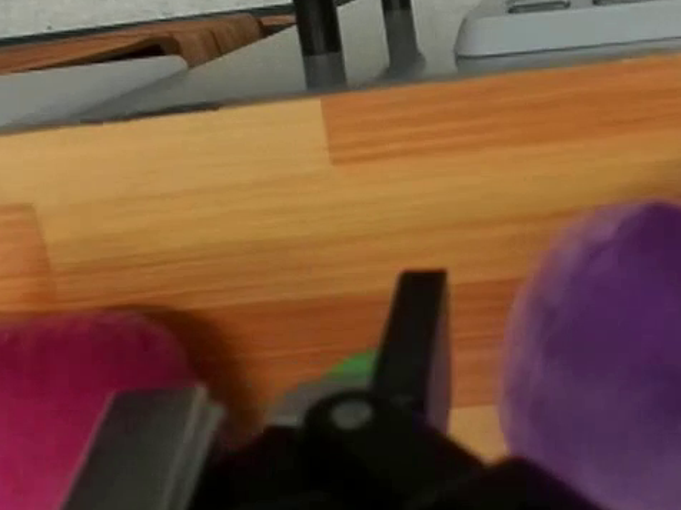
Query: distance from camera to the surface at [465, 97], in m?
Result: 0.228
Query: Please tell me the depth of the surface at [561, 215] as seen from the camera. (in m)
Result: 0.231
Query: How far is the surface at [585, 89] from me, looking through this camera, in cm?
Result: 22.1
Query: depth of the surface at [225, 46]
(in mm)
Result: 540
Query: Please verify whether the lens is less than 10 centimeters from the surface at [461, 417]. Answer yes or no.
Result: No.
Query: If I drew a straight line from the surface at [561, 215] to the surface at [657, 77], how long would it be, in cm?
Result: 3.8
